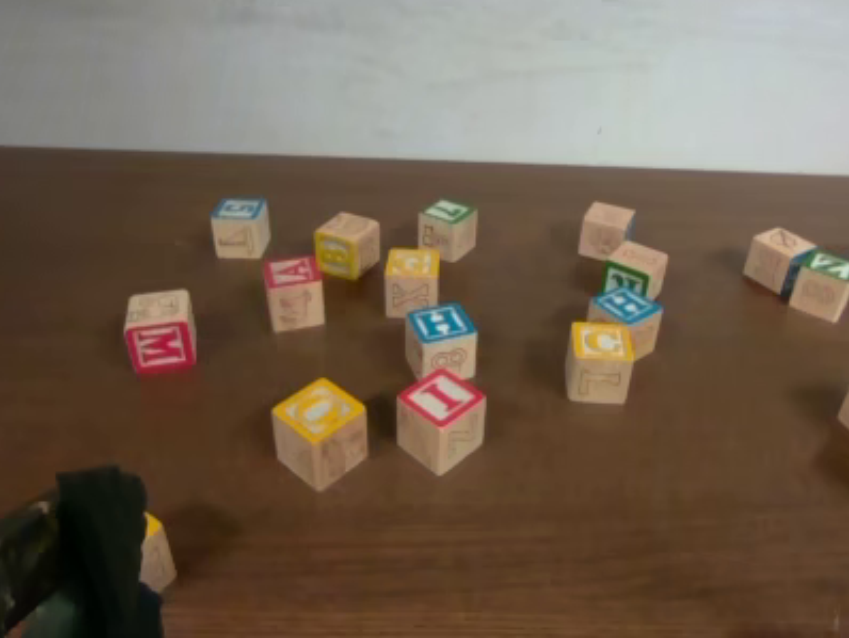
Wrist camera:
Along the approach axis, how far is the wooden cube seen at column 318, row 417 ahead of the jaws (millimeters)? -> ~169 mm
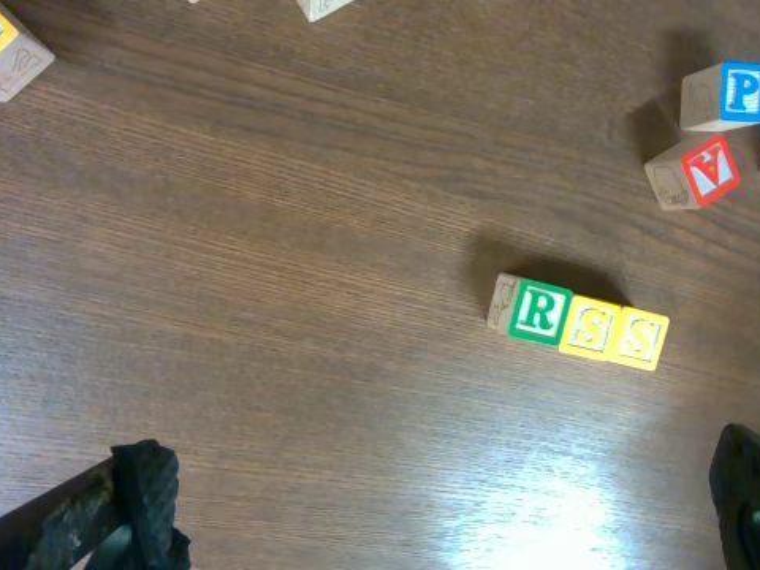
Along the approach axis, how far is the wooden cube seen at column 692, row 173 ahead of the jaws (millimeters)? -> ~202 mm
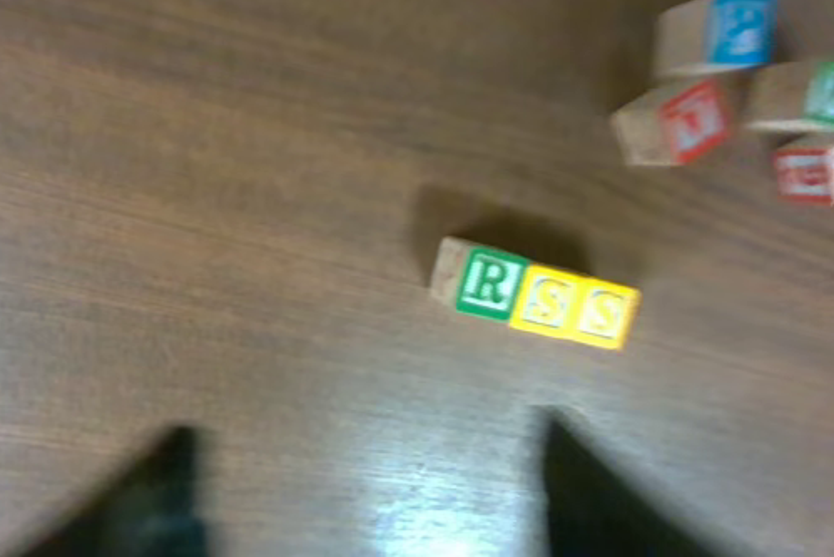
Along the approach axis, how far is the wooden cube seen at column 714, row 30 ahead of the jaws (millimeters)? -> ~195 mm
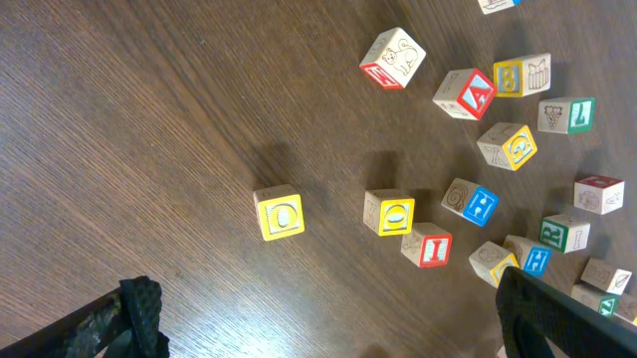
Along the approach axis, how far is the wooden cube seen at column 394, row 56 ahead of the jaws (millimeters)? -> ~173 mm
